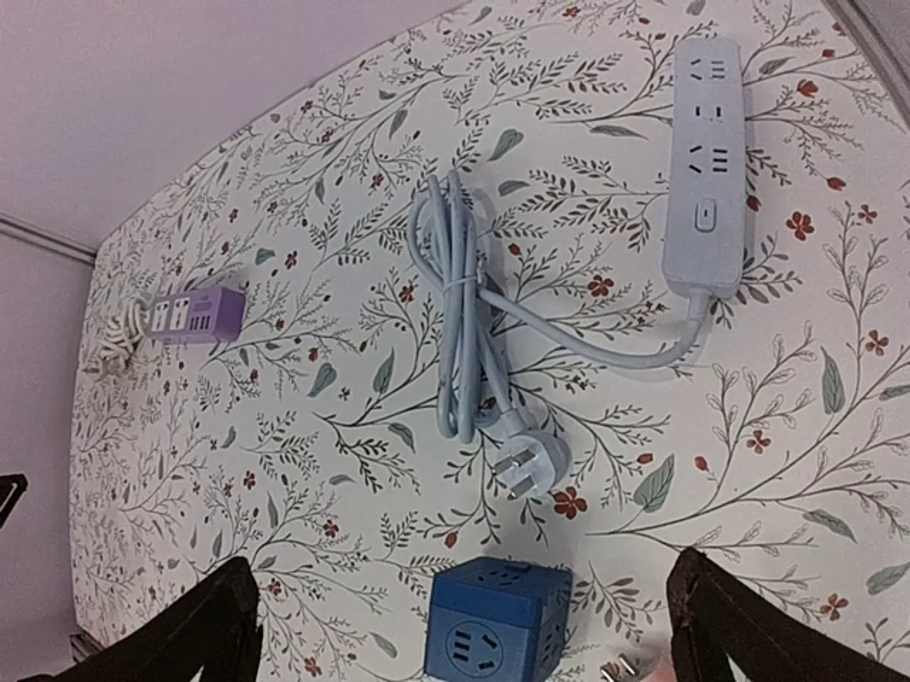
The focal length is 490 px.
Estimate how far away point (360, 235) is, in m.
0.384
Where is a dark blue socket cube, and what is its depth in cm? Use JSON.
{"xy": [498, 610], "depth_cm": 20.3}
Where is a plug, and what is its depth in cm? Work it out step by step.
Position in the image: (532, 468)
Opposite edges: (514, 435), (549, 489)
Apparent size = sqrt((549 - 514)^2 + (489 - 435)^2) = 64 px
Physical size: about 3.5 cm
Depth = focal length * physical size / apparent size = 490 * 3.5 / 64 = 26.8 cm
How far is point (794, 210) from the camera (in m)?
0.227
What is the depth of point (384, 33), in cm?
43.3
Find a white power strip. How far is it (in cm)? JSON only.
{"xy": [705, 206], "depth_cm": 22.7}
